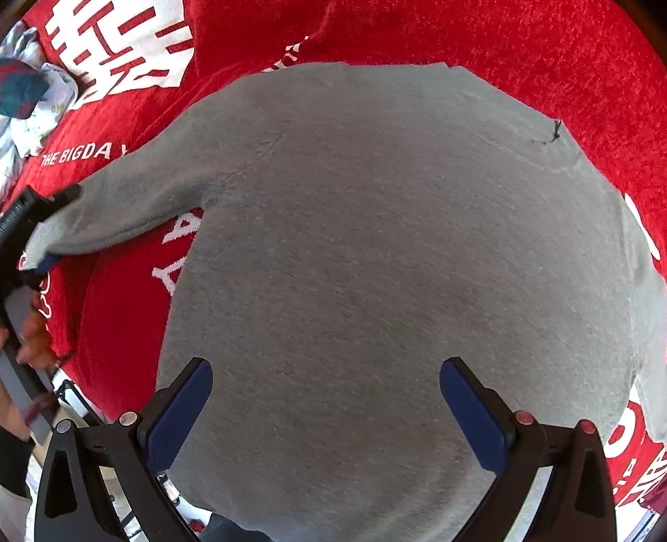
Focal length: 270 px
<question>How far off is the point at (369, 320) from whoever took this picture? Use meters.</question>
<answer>The point at (369, 320) sits about 0.151 meters away.</answer>
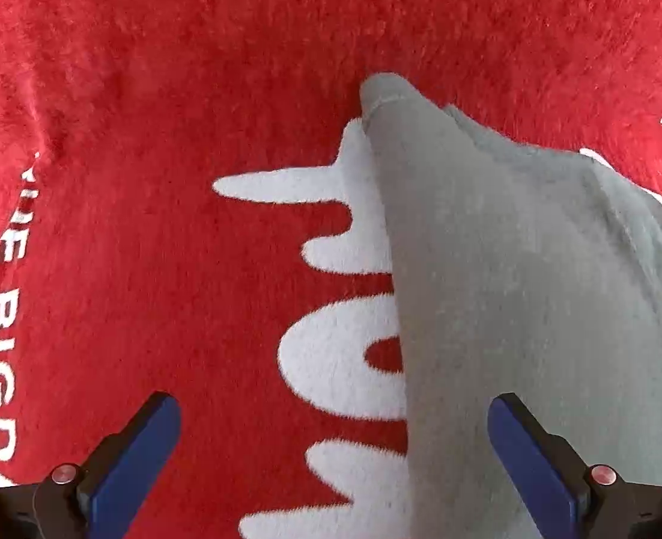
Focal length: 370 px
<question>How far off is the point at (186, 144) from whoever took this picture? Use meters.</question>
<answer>The point at (186, 144) sits about 0.212 meters away.</answer>
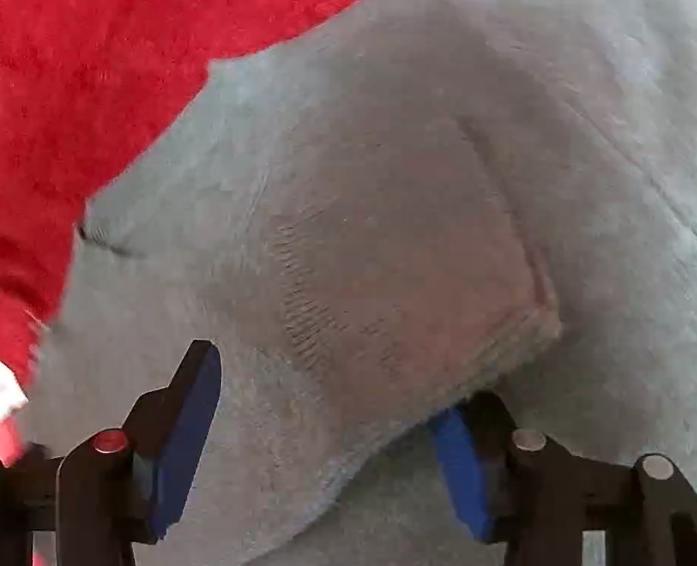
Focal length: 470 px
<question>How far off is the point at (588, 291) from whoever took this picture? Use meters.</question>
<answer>The point at (588, 291) sits about 0.102 meters away.</answer>
